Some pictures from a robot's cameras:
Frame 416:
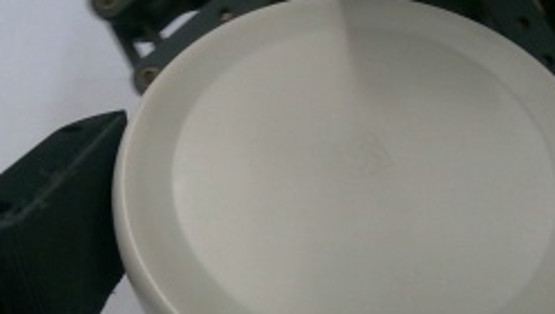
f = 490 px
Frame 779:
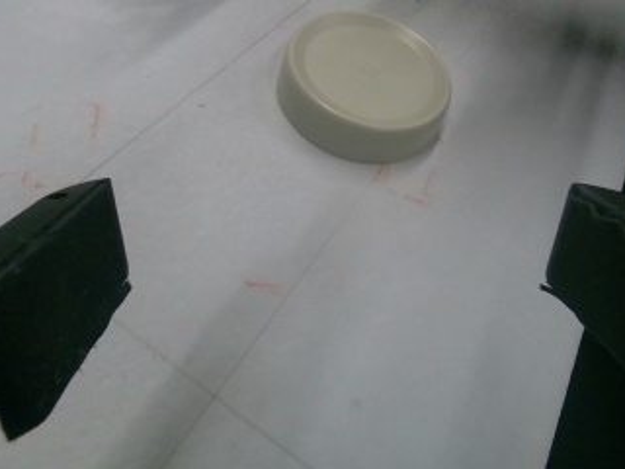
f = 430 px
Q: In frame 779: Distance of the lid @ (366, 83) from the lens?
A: It's 19.6 cm away.
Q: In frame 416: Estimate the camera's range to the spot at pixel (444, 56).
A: Approximately 8.4 cm.
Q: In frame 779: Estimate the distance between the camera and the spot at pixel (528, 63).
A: 26.3 cm from the camera.
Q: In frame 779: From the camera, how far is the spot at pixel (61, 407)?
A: 13.0 cm from the camera.
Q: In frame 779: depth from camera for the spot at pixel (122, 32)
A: Depth: 20.8 cm.
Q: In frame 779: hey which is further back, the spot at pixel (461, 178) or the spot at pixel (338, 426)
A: The farther one is the spot at pixel (461, 178).
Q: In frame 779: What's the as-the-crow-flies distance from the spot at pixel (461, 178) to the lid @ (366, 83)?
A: They're about 6.5 cm apart.
